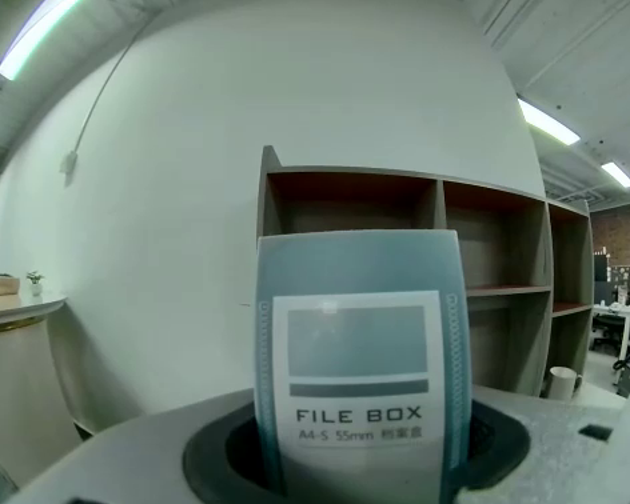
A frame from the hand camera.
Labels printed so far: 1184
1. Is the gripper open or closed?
The gripper's jaws are apart, on either side of the item in front of the camera.
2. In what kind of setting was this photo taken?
The photo was taken indoors in what appears to be an office, with pale walls and bright ceiling lights.
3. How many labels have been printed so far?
1184 labels
4. how far away is the surface at (271, 247) from the camera in this shot
About 8.8cm.
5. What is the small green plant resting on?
The small potted plant is on the pale counter at the left.
6. How far into the scene is the file box at (359, 344), counting from the camera?
It's 6.7cm away.
7. dist the surface at (357, 311) to the file box at (359, 344)?
They're about 1.3cm apart.
8. I'm checking: the surface at (290, 315) further than 15cm from the camera?
Nope.
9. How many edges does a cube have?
Twelve edges
